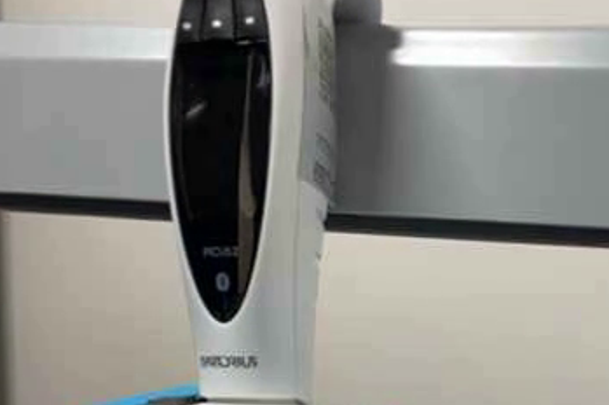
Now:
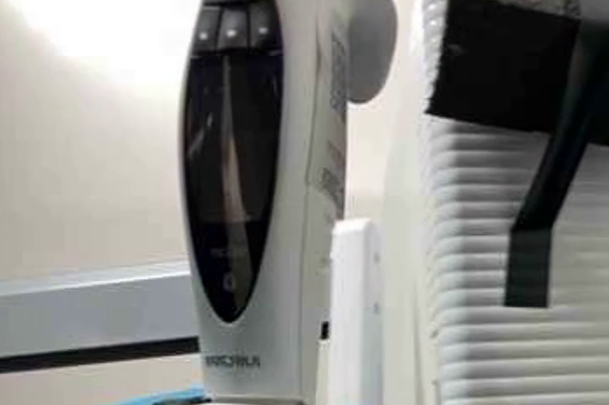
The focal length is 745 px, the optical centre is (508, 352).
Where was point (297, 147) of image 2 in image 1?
moved
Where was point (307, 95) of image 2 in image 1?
moved
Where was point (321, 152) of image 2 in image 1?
moved
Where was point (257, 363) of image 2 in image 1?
moved
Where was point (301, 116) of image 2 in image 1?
moved
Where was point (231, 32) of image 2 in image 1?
moved
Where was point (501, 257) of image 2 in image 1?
out of view
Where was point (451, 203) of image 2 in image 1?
out of view
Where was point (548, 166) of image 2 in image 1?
out of view
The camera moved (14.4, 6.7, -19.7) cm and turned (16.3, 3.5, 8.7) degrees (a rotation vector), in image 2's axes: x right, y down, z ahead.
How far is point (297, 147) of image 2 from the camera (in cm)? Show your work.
In image 1: it moved, so can't triangulate
Depth by eye ≈ 12.0 cm
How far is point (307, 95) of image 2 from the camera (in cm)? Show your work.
In image 1: it moved, so can't triangulate
Depth by eye ≈ 12.0 cm
